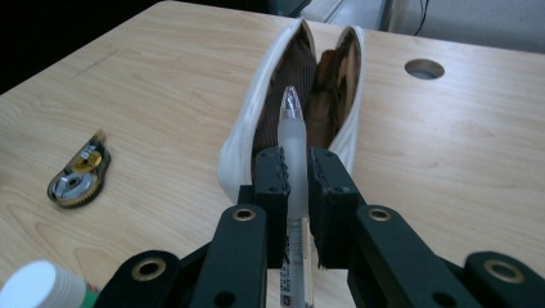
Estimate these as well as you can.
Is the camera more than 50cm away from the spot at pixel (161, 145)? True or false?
false
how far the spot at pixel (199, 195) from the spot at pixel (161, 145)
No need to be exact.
9cm
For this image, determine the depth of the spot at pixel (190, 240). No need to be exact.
24cm
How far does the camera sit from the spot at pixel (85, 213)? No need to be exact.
27cm
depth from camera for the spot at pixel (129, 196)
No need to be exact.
28cm
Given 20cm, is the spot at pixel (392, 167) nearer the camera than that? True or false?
false
